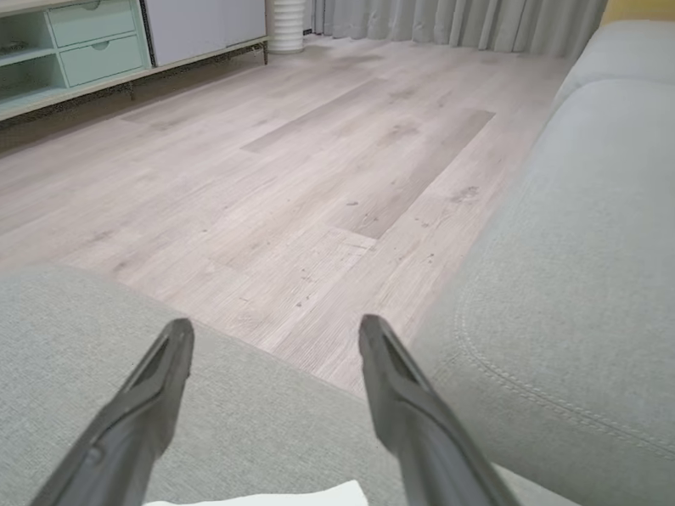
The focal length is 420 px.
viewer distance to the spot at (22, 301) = 35.3 cm.
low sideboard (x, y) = (65, 43)
